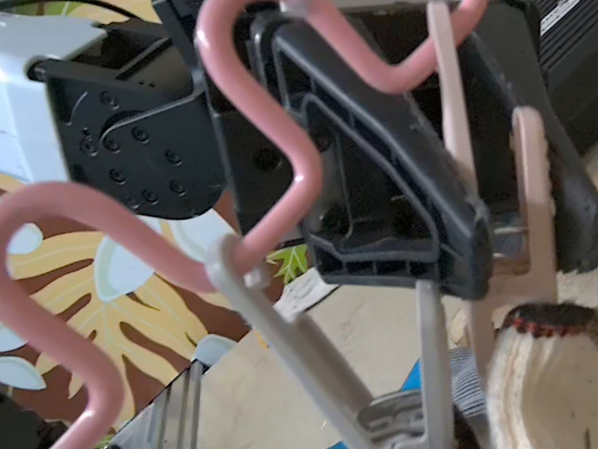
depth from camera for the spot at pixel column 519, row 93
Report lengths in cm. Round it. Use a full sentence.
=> Along the camera's viewing axis, the spot at pixel column 519, row 93 is 13 centimetres out.
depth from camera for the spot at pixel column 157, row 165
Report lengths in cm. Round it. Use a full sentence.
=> Along the camera's viewing axis, the spot at pixel column 157, row 165 is 27 centimetres out.
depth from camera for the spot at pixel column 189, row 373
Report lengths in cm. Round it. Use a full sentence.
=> Along the camera's viewing axis, the spot at pixel column 189, row 373 is 83 centimetres out.
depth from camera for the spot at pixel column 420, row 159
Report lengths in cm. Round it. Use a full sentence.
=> Along the camera's viewing axis, the spot at pixel column 420, row 159 is 11 centimetres out.
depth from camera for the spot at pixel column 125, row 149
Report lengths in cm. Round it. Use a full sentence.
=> Along the camera's viewing axis, the spot at pixel column 125, row 149 is 27 centimetres out.
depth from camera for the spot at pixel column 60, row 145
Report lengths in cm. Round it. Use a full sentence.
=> Along the camera's viewing axis, the spot at pixel column 60, row 145 is 29 centimetres out.
